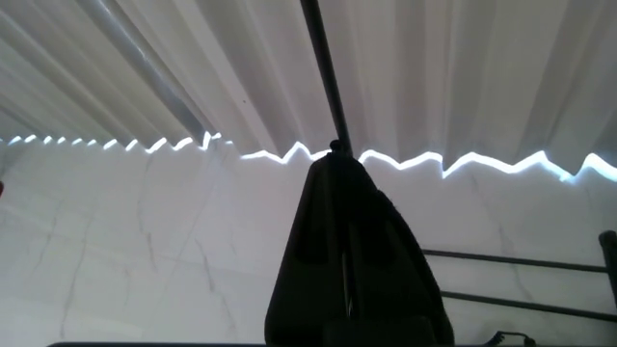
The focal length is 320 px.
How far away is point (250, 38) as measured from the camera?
1.04 metres

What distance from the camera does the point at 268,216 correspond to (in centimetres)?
141.6

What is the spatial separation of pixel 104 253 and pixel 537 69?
1.95 metres

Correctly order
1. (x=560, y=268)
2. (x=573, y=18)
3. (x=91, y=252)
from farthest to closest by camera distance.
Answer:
(x=91, y=252) > (x=560, y=268) > (x=573, y=18)

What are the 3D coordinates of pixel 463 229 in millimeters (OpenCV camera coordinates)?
(582, 201, 1161)

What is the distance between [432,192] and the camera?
4.149 ft

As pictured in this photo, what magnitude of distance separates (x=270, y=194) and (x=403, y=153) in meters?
0.62

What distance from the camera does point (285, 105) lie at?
4.190ft

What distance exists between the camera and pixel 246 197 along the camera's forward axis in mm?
1501

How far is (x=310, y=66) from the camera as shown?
107.6 cm

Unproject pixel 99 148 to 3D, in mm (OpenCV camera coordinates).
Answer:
(-1335, -174, 2000)

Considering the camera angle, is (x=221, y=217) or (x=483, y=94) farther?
(x=221, y=217)

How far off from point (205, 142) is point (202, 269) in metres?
0.72

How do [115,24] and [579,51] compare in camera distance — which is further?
[115,24]

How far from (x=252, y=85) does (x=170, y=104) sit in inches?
24.08

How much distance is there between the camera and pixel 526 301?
3.259 ft

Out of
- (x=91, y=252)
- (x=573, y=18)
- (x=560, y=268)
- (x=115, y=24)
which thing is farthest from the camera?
(x=91, y=252)

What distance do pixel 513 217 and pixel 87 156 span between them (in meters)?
2.35

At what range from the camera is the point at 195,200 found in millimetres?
1579

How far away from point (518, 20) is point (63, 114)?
87.63 inches

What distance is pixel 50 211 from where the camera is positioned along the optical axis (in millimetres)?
1845

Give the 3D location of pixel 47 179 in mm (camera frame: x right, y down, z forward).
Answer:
(-1679, 24, 2005)

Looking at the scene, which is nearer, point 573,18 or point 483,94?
point 573,18
